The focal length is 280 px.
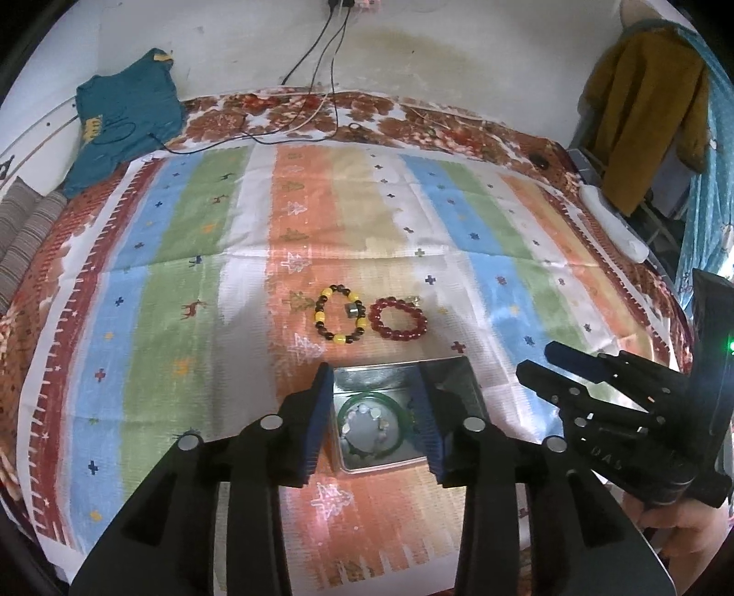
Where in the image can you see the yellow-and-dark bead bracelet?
(341,314)

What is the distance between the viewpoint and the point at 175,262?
13.07 inches

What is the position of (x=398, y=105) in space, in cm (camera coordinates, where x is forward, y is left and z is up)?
(81.1, -9.2, 68.8)

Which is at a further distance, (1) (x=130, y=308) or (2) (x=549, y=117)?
(2) (x=549, y=117)

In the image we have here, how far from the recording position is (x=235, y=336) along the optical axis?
11.54 inches

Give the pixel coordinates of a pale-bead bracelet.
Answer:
(367, 420)

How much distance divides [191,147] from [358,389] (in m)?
0.720

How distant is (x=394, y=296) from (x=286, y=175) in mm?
341

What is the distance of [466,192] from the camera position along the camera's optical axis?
624 millimetres

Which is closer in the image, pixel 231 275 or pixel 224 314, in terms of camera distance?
pixel 224 314

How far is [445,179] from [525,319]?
0.412m

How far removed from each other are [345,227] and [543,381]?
375 mm

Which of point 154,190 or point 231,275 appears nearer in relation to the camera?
point 231,275

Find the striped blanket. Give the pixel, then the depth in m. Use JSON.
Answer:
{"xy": [184, 275], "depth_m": 0.323}

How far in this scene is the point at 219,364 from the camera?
267 mm

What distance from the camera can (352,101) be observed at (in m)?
0.775

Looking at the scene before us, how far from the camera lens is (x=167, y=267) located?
0.324m

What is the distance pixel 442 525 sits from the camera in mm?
205

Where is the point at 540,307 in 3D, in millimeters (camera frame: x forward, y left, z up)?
(439, -300, -9)

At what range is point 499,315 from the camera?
0.402 meters

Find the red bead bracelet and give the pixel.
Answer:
(398, 317)
